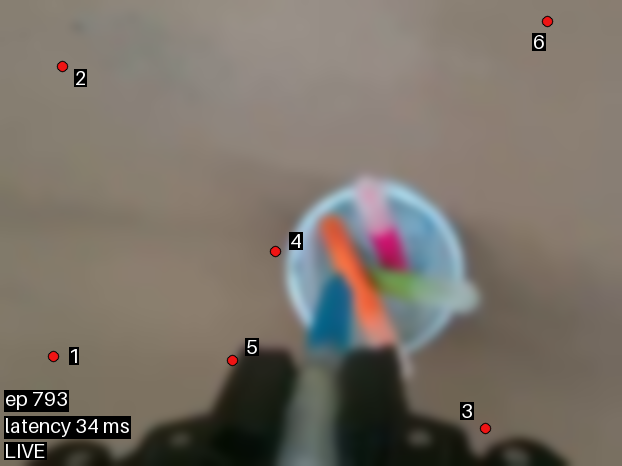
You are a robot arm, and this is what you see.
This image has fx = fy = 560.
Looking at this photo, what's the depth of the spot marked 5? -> About 40.4 centimetres.
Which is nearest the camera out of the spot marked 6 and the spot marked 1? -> The spot marked 6.
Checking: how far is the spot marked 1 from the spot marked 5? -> About 13.2 centimetres.
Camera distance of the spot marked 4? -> About 38.6 centimetres.
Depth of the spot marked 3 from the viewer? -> About 38.8 centimetres.
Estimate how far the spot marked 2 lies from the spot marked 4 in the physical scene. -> About 19.2 centimetres.
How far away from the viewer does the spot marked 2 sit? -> About 38.3 centimetres.
